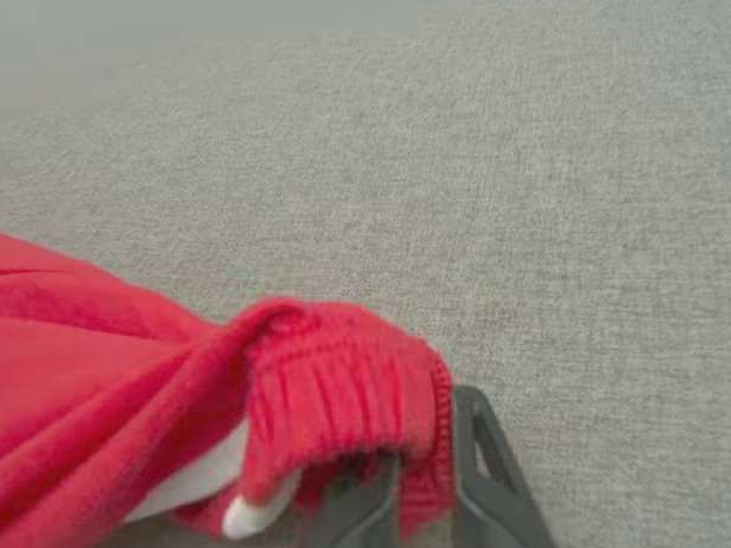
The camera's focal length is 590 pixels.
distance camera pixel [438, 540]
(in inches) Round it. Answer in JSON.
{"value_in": 4}
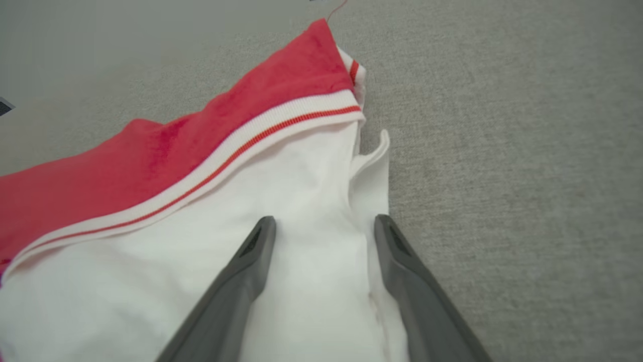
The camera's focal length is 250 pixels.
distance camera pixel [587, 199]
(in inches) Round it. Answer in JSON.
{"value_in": 3}
